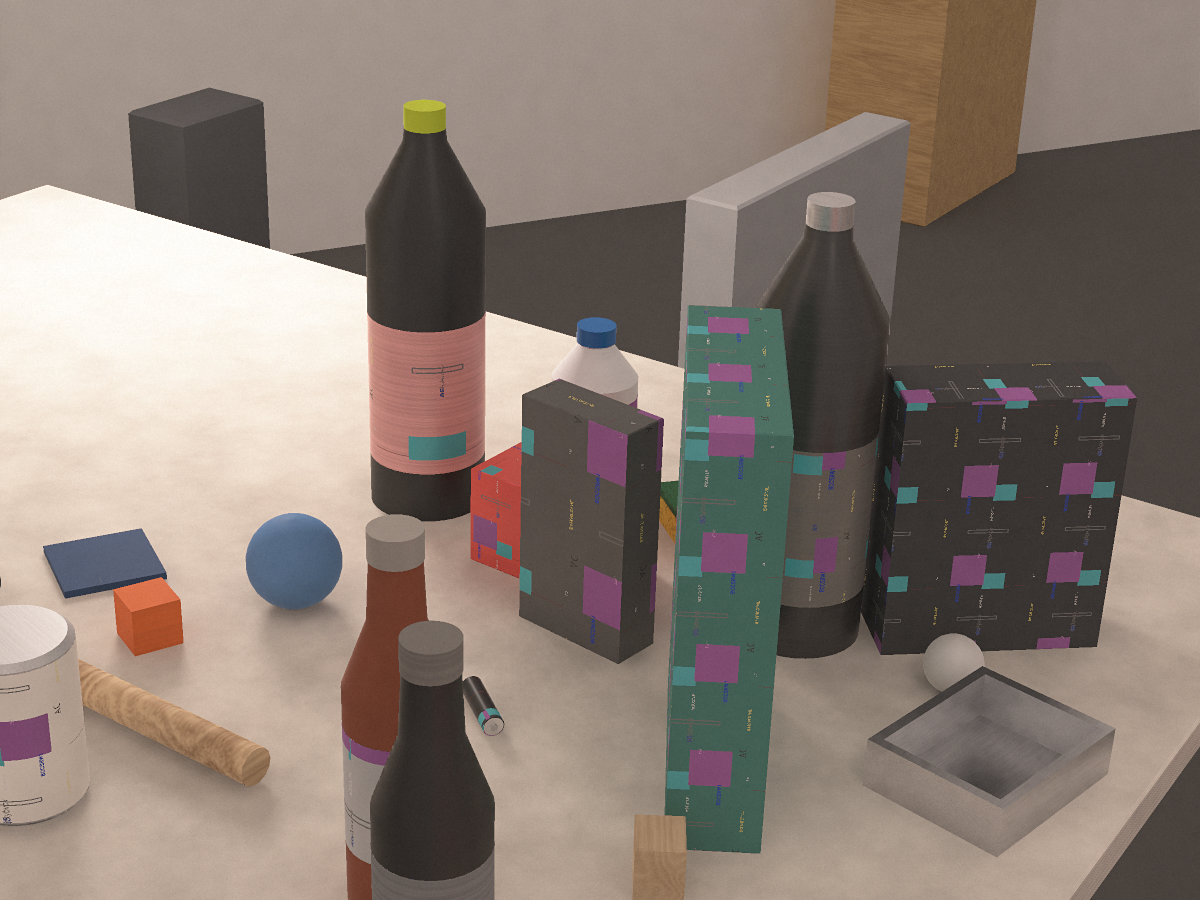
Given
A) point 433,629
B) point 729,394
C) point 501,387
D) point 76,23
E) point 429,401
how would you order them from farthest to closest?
point 76,23 > point 501,387 > point 429,401 > point 729,394 > point 433,629

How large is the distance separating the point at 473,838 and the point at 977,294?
10.450ft

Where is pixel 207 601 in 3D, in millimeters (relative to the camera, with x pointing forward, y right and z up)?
(1392, -275, -106)

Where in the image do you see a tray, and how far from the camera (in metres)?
(988, 759), 1.241 metres

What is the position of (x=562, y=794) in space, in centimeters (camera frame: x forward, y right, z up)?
(119.9, -2.3, -20.8)

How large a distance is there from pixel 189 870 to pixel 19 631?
0.552 ft

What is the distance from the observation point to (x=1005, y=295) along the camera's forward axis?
397.9 cm

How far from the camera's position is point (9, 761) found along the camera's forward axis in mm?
1131

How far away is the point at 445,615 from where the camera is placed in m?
1.384

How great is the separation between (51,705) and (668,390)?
0.742 metres

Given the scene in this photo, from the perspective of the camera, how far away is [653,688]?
1.308 meters

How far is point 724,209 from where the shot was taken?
2.437 meters

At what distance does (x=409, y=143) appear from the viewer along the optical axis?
141.2 cm

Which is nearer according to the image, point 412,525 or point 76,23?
point 412,525

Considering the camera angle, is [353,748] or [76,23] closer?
[353,748]

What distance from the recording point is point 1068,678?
4.378 ft

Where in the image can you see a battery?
(482, 706)

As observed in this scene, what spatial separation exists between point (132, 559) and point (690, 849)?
502 millimetres

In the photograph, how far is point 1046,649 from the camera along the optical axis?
1.367 metres
